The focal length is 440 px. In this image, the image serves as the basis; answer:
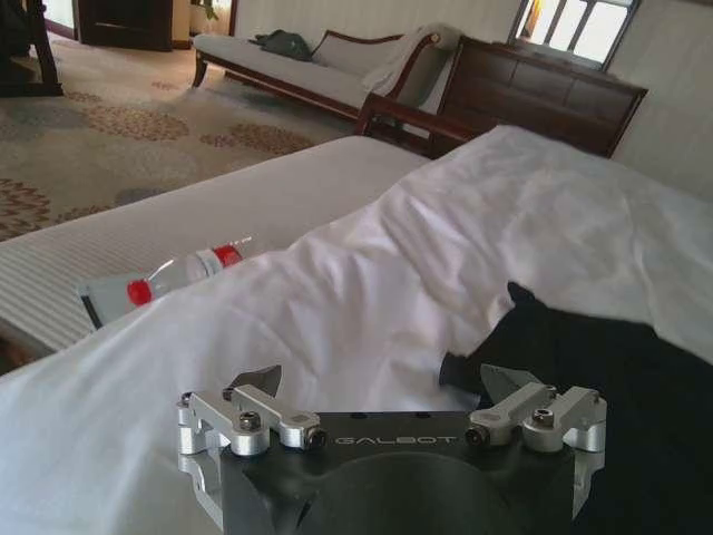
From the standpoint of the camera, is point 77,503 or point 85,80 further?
point 85,80

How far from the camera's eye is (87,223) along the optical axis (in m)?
0.728

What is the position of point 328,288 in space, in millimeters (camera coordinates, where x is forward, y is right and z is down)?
(406, -27, 14)

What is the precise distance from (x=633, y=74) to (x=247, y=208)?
9.814 ft

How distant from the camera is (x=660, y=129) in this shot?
2859mm

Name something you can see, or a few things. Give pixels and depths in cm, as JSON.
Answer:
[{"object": "black T-shirt", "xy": [601, 369], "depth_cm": 39.7}]

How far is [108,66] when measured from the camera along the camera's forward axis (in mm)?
3193

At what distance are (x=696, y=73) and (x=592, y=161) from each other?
2.134 meters

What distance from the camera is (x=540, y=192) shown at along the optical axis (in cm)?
89.8

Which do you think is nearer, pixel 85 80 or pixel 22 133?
pixel 22 133

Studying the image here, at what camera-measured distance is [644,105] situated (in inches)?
112.09

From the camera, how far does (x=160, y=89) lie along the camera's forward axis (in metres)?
3.052

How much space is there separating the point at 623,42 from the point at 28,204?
332.2 cm

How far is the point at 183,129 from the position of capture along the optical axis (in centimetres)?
249.2

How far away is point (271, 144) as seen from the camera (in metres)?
2.682

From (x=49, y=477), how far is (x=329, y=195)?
3.015ft

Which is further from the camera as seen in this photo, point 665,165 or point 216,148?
point 665,165

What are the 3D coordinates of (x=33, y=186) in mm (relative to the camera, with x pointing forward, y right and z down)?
(1591, -1180, -312)
